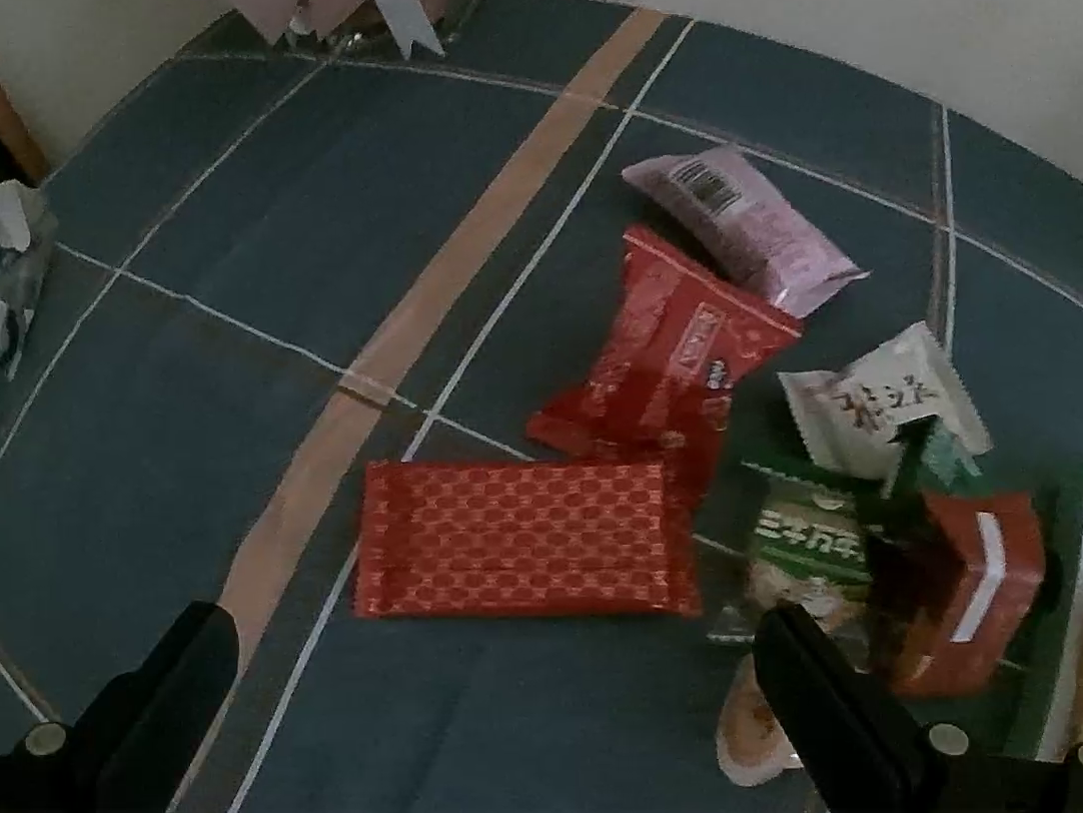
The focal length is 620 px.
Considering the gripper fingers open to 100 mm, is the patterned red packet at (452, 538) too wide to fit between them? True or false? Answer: False.
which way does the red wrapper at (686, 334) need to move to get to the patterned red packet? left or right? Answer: Left.
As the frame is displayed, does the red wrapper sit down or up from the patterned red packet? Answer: Up.
